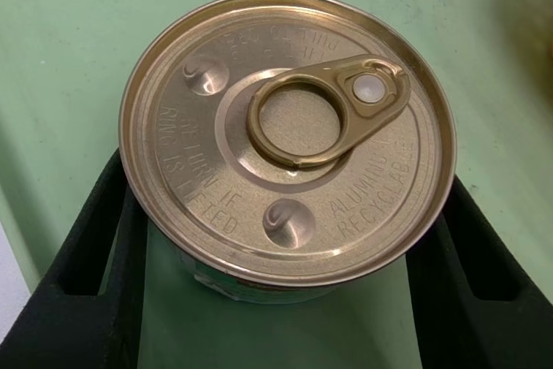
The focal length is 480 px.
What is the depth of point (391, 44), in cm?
10.5
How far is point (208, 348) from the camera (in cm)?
11.3
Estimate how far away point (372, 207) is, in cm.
9.0
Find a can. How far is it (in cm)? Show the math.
Location: (286, 138)
Endpoints: (142, 205), (433, 73)
Size in the image = √((433 - 142)² + (205 - 73)²) = 320 px
Physical size ≈ 6.7 cm
Depth = focal length · physical size / size in the image = 480 · 6.7 / 320 = 10.1 cm
